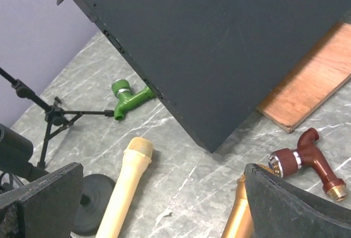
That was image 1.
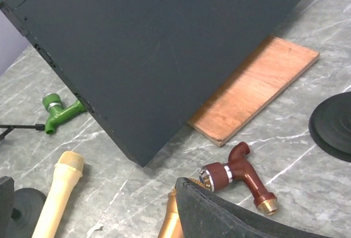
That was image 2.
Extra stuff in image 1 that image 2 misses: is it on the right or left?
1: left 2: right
1
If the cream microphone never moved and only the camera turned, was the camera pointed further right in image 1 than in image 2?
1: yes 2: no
2
